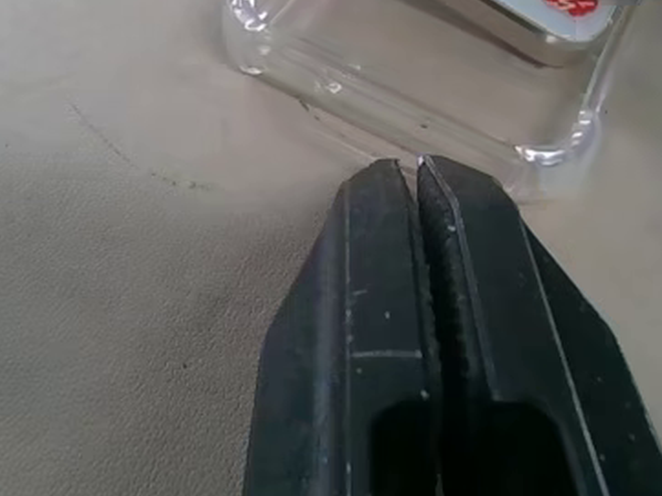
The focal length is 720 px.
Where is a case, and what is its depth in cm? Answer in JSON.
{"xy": [401, 79], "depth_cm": 11.6}
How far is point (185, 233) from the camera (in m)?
0.10
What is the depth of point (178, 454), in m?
0.08
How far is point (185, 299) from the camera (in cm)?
9.3
